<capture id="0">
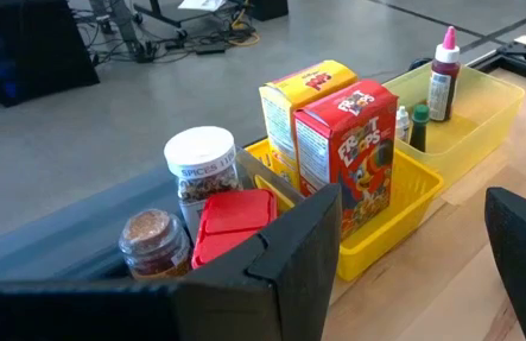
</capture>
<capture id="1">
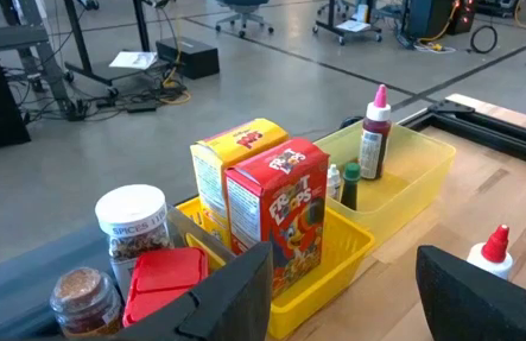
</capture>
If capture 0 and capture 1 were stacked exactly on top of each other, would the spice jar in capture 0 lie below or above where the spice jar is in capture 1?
Above.
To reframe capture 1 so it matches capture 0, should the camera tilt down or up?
Down.
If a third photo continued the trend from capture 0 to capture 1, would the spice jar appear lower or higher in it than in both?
Lower.
